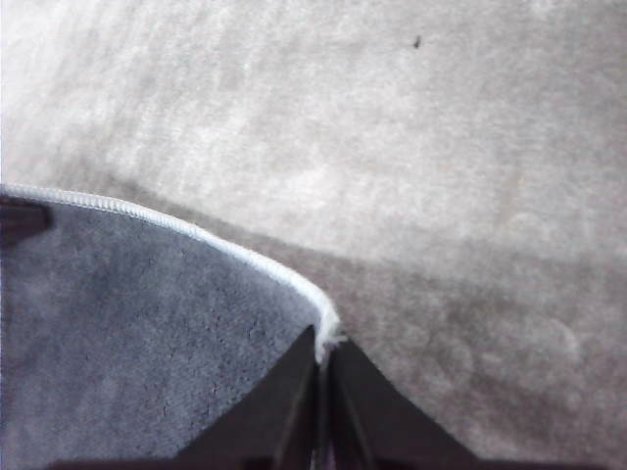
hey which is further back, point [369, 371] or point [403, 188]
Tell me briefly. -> Point [403, 188], I'd say.
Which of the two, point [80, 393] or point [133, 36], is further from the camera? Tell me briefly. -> Probably point [133, 36].
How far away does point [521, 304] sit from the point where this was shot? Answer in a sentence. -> The depth is 10.9 centimetres.
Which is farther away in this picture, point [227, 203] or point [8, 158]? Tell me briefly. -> Farther: point [8, 158]
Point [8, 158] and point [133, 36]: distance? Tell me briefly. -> Estimated: 17.4 centimetres.
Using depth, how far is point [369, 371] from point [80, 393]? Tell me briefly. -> Estimated: 16.9 centimetres.
